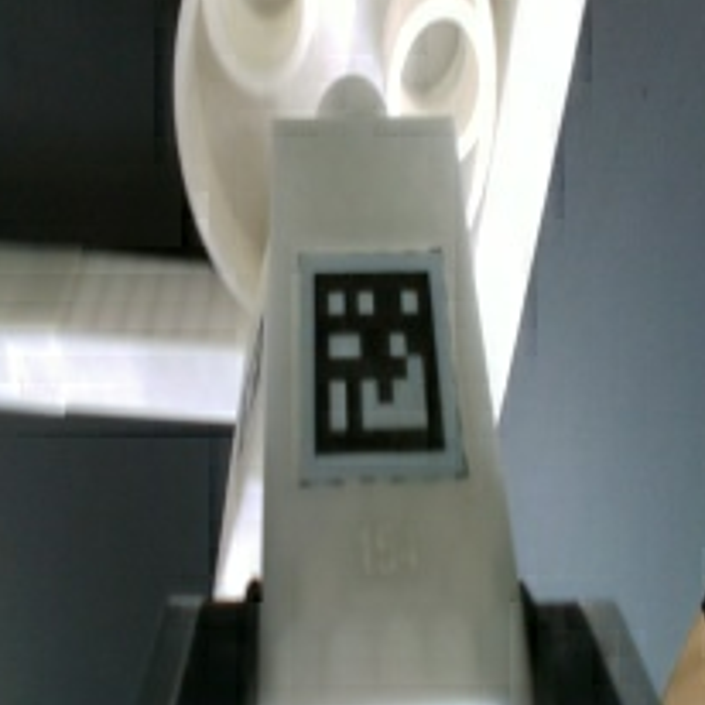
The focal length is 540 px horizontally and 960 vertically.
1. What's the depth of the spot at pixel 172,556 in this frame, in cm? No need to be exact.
From the viewpoint of this photo, the spot at pixel 172,556 is 29 cm away.
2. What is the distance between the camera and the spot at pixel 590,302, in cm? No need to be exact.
The camera sees the spot at pixel 590,302 at a depth of 24 cm.
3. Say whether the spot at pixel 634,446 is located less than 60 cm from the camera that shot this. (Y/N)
Y
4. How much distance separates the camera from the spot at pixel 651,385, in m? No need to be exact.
Seen from the camera, the spot at pixel 651,385 lies at a depth of 0.26 m.
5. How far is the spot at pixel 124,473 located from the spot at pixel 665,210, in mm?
The straight-line distance between the spot at pixel 124,473 and the spot at pixel 665,210 is 253 mm.
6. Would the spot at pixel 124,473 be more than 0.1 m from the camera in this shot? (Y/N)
Y
